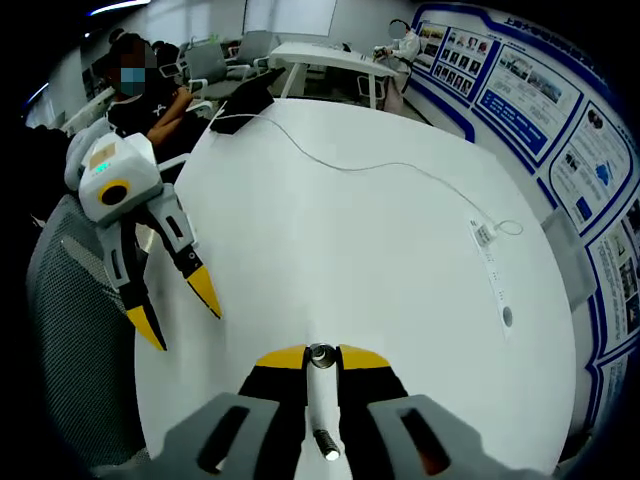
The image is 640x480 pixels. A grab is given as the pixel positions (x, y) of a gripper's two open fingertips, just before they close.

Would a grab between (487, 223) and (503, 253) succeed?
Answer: No

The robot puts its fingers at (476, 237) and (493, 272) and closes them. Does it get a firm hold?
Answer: No

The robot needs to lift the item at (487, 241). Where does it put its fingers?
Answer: [[476, 226], [487, 251]]

